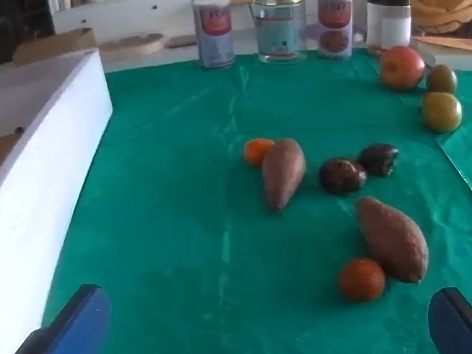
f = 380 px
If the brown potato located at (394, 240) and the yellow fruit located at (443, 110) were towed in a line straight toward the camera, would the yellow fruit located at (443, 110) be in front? no
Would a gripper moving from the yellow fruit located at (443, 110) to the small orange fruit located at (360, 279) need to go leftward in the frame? yes
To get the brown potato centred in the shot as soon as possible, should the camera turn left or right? right
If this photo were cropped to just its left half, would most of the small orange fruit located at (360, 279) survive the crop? no
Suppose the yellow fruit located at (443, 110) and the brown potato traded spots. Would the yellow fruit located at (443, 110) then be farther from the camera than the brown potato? no
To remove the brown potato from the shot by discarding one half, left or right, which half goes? right
